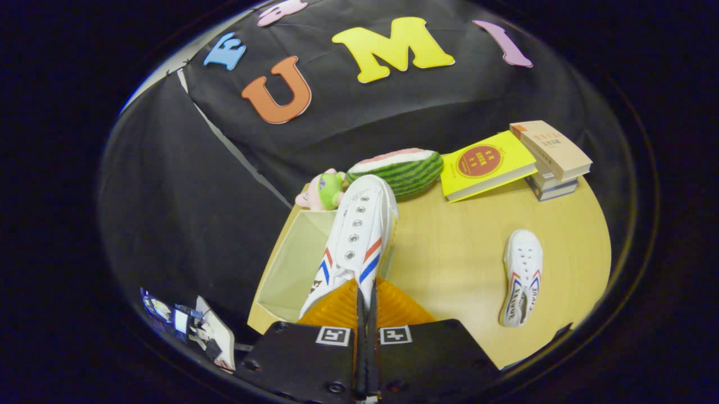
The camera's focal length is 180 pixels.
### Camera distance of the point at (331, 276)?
Approx. 0.137 m

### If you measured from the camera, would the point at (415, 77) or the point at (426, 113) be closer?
The point at (415, 77)

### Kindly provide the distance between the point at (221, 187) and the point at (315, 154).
Approx. 0.538 m

